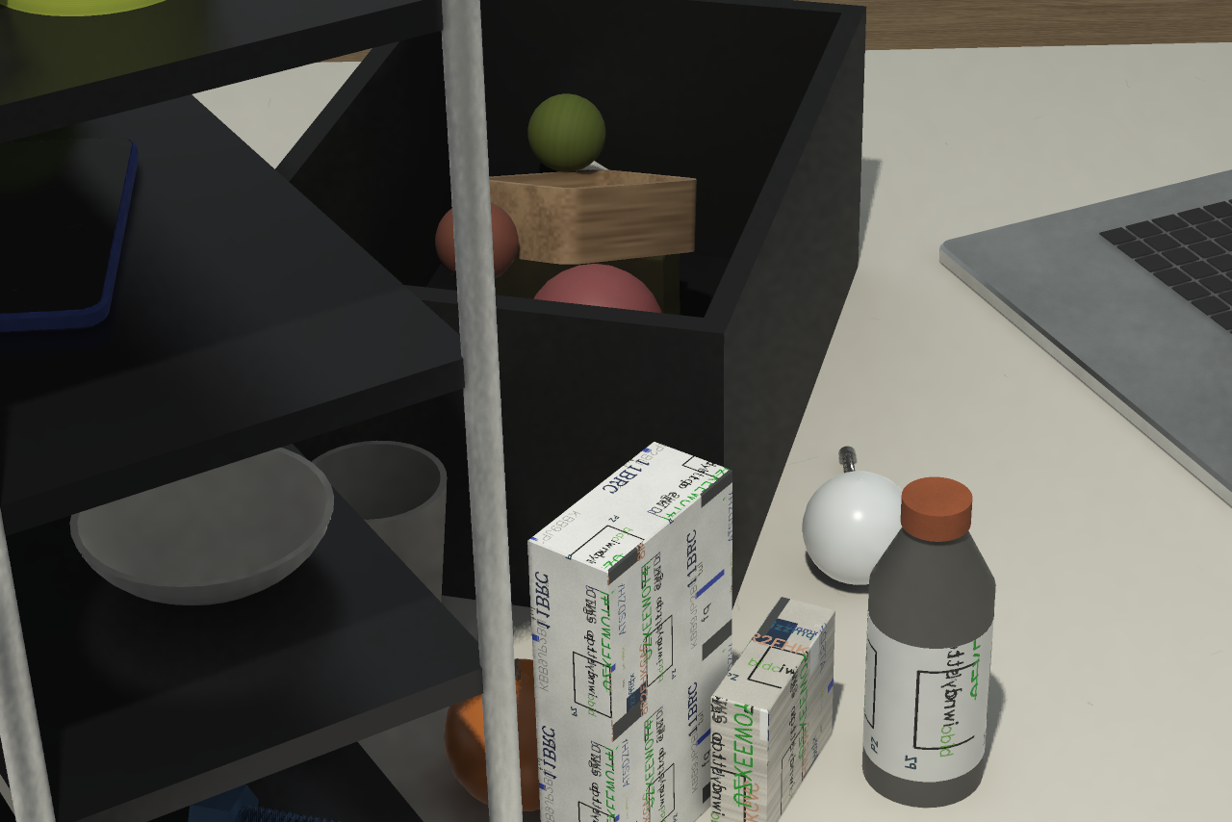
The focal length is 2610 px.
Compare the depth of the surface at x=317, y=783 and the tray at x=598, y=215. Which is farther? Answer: tray at x=598, y=215
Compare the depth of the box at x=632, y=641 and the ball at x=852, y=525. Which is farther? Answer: ball
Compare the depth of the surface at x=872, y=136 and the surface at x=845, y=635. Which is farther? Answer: surface at x=872, y=136
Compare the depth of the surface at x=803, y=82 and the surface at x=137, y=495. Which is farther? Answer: surface at x=803, y=82
